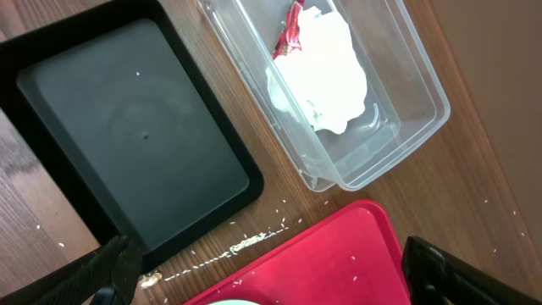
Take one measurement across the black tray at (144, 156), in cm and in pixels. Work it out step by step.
Actual size ~ 27.7 cm
Edges: (60, 22), (191, 241)
Apparent size = sqrt((191 - 60)**2 + (241 - 22)**2) = 255 px
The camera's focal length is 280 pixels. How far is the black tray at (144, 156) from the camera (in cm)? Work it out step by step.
Distance from the camera = focal length * actual size / apparent size = 280 * 27.7 / 255 = 30.4 cm
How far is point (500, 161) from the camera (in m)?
0.512
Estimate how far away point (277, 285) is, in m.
0.378
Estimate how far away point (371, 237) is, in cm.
42.3
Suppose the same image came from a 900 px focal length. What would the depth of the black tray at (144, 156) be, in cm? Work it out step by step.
Distance from the camera = focal length * actual size / apparent size = 900 * 27.7 / 255 = 97.8 cm
